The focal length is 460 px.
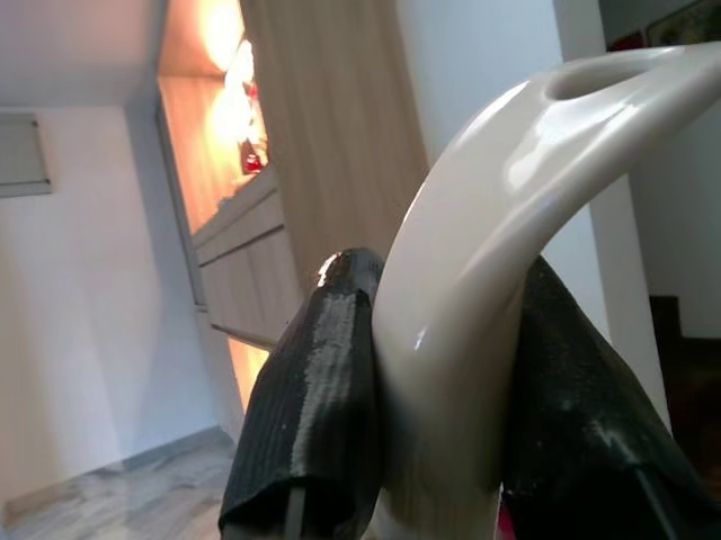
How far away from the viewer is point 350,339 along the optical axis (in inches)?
2.48

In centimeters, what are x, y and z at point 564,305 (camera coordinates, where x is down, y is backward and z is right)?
(0.6, -7.1, 3.2)

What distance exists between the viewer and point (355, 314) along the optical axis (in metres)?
0.067

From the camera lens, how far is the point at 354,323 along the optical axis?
6.6cm

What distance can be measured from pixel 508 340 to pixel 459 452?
0.018 meters

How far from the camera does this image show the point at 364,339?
2.53 inches

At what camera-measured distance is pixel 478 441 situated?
63 mm

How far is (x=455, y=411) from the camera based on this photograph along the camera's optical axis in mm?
60

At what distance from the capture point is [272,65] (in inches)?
40.12

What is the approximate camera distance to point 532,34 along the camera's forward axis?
2.935 feet

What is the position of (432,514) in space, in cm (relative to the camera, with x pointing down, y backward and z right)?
(3.8, -6.8, 1.1)

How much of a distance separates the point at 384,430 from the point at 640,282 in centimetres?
100.1

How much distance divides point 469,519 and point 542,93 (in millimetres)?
65

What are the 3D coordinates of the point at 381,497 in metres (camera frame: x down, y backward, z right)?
(0.036, -0.069, 0.003)

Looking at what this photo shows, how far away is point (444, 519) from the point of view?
68 mm
